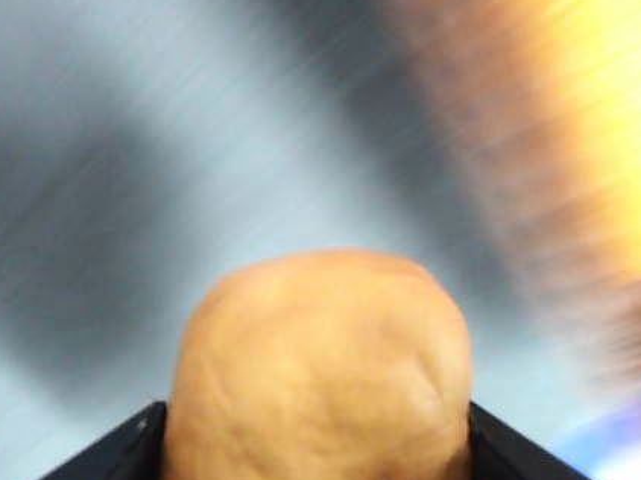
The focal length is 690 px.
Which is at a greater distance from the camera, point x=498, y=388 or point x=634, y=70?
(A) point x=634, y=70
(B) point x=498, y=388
(B) point x=498, y=388

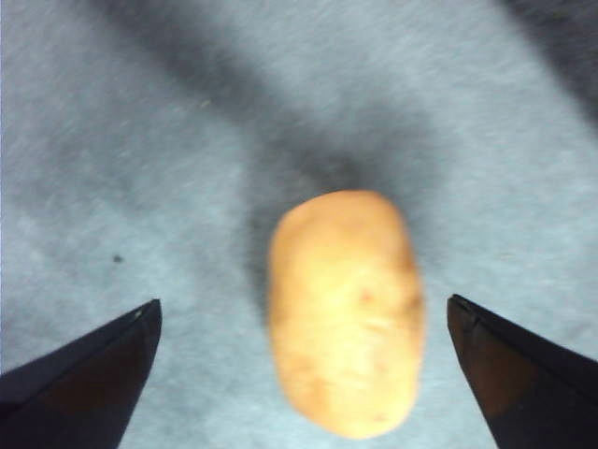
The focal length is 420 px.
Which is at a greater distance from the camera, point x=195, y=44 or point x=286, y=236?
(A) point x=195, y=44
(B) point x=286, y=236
(A) point x=195, y=44

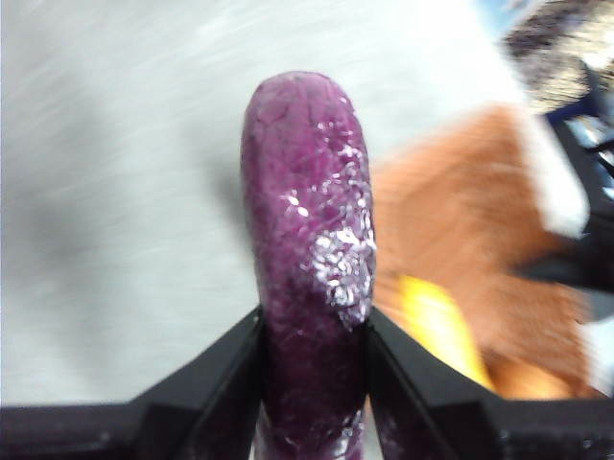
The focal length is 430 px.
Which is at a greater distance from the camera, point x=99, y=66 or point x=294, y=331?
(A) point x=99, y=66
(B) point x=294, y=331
(A) point x=99, y=66

